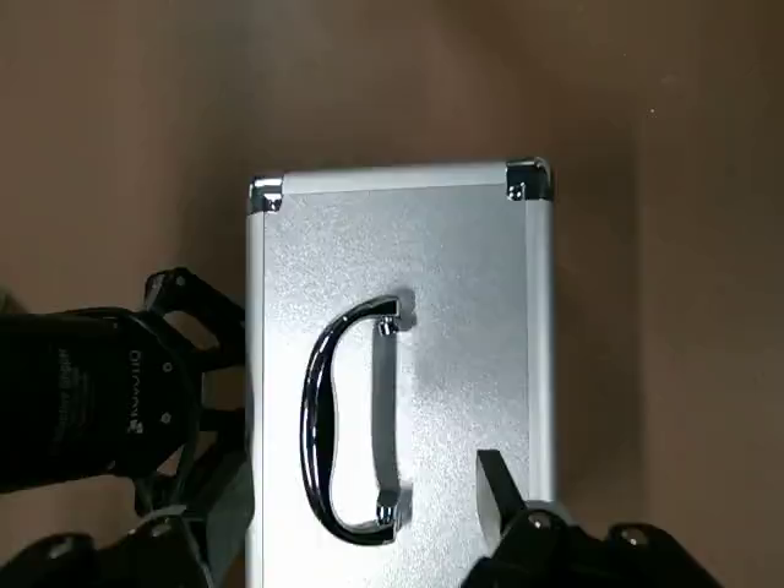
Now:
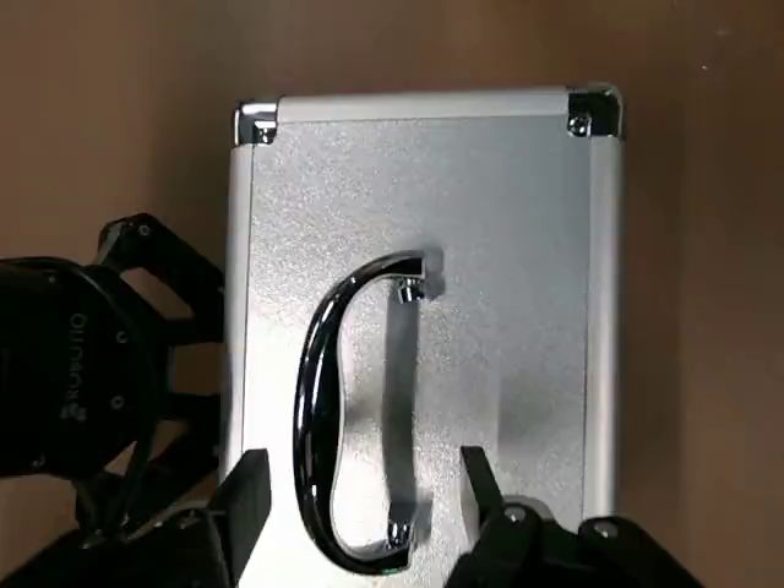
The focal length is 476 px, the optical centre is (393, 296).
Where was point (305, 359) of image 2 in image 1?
[307, 381]
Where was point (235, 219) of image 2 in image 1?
[252, 272]
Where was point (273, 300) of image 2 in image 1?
[283, 335]
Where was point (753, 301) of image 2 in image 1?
[701, 313]
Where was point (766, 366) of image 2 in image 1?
[714, 370]
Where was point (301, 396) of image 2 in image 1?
[305, 409]
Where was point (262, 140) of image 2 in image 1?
[271, 208]
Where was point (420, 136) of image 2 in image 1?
[394, 203]
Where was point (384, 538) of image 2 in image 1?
[374, 518]
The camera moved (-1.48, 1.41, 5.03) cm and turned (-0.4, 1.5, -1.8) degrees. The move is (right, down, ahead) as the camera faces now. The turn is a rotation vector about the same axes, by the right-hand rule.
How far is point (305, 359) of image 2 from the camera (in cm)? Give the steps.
In image 1: (307, 381)
Lens distortion: small
Without the rotation = (307, 381) rotated by (0.4, -1.5, 1.8) degrees = (292, 375)
Shift in y = 375 - 359 = 16 px
Pixels from centre = 375 - 296 = 79 px
Depth = (focal length × move down - pixels from centre × move ahead) / shift = (476 × 1.41 - 79 × 5.03) / 16 = (671.16 - 397.37) / 16 = 273.79 / 16 = 17.1 cm
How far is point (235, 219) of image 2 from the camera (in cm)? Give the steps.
In image 1: (252, 272)
Lens distortion: small
Without the rotation = (252, 272) rotated by (0.4, -1.5, 1.8) degrees = (239, 264)
Shift in y = 264 - 219 = 45 px
Pixels from centre = 264 - 296 = -32 px
Depth = (focal length × move down - pixels from centre × move ahead) / shift = (476 × 1.41 - (-32) × 5.03) / 45 = (671.16 - (-160.96)) / 45 = 832.12 / 45 = 18.5 cm
